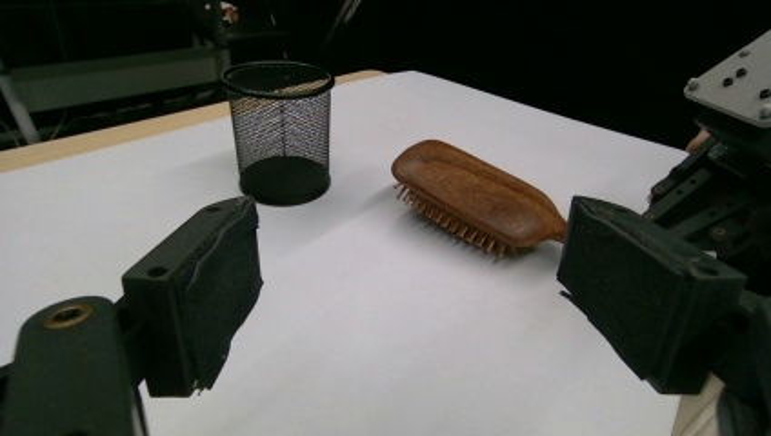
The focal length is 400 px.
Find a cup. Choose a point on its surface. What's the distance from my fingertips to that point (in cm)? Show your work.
Where the fingertips would meet: at (420, 225), depth ≈ 11.2 cm
Cup: at (284, 104), depth ≈ 28.7 cm
Ahead = object depth − fingertip depth = 28.7 − 11.2 = 17.5 cm
Right of the fingertips ≈ -8.3 cm
Down from the fingertips ≈ -8.5 cm
Straight-line distance = √(ahead² + right² + down²) = √(17.5² + (-8.3)² + (-8.5)²) = 21.2 cm
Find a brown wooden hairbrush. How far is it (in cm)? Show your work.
Location: (482, 204)
Edges: (396, 161), (555, 241)
Apparent size = √((555 − 396)² + (241 − 161)²) = 178 px
True size ≈ 13.6 cm
Depth = focal length × true size ÷ apparent size = 400 × 13.6 ÷ 178 = 30.6 cm
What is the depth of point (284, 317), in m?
0.24
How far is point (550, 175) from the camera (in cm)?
43.3
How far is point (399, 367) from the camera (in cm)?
22.3
